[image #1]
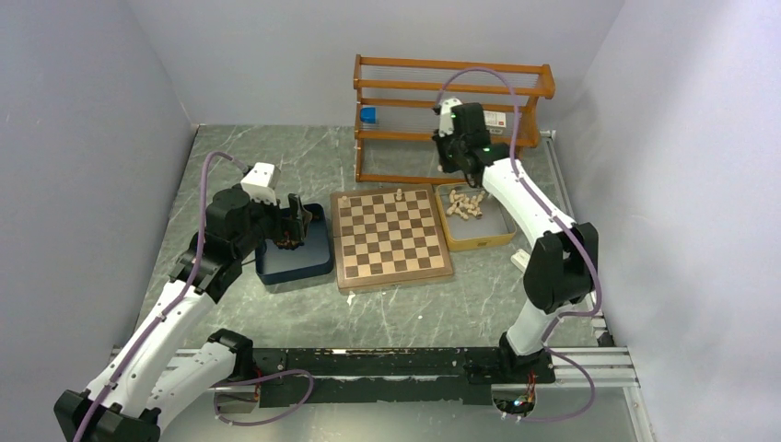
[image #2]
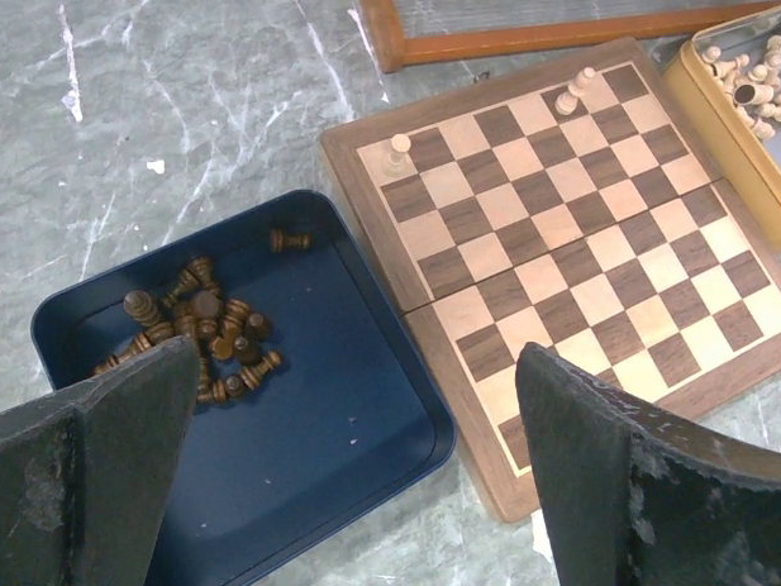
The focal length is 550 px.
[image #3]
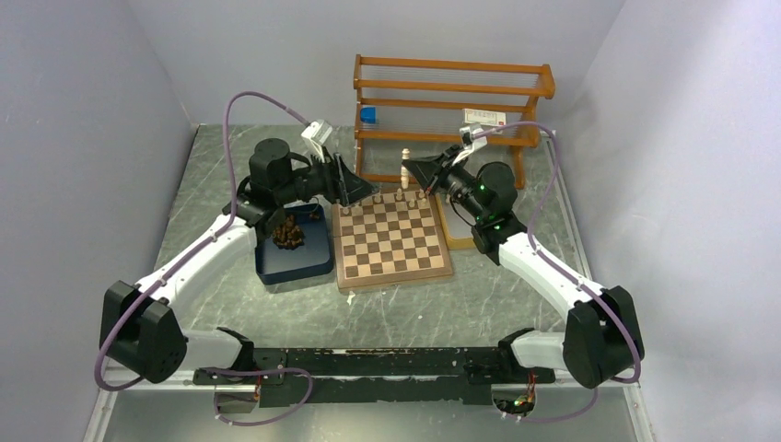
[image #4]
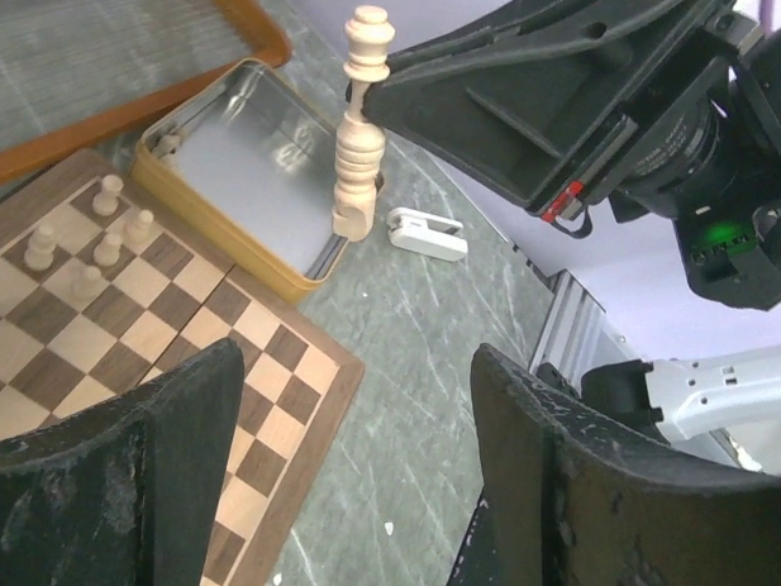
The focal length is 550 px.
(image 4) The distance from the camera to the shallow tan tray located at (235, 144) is 0.533 metres.
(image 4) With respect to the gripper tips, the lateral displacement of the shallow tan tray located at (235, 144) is 0.137 metres to the left.
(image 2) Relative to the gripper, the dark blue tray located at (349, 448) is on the left.
